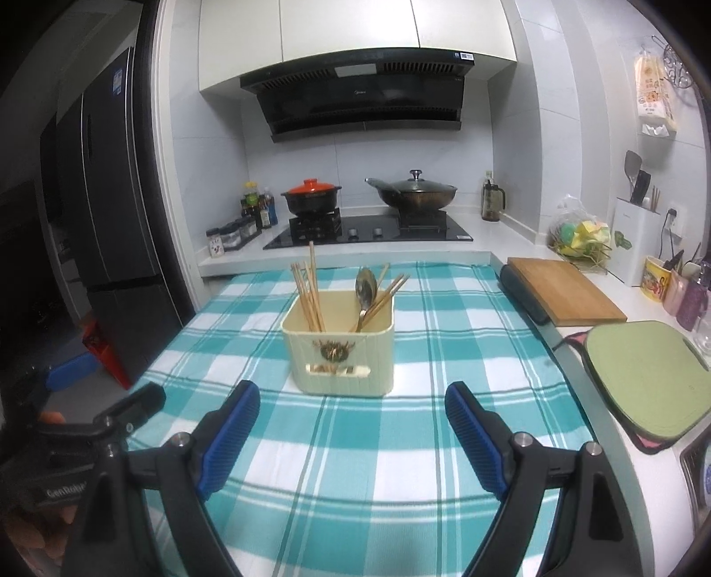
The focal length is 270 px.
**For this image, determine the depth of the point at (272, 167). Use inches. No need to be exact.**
49 in.

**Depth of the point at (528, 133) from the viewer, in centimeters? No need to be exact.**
69 cm.

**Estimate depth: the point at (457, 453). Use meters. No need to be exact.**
0.30 m.

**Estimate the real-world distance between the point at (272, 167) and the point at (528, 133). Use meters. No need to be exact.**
1.19 m.

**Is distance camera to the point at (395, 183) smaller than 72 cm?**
No.

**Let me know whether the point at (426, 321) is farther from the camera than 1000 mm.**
No.

